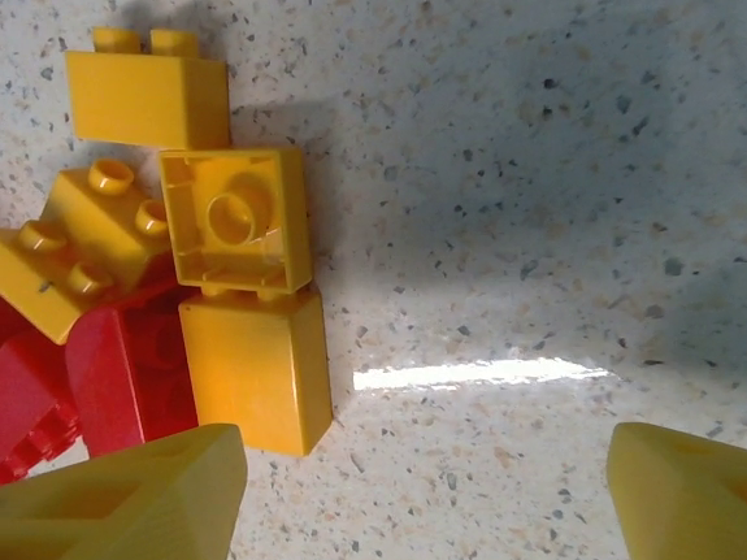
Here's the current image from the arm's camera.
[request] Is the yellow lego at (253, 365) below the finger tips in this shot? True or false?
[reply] False.
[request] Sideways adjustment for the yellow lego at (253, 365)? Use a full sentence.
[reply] Seen from the wrist camera, the yellow lego at (253, 365) is offset from the fingertips by 1.6in left.
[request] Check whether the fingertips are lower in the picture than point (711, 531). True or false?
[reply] False.
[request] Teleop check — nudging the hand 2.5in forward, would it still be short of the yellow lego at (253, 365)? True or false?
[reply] False.
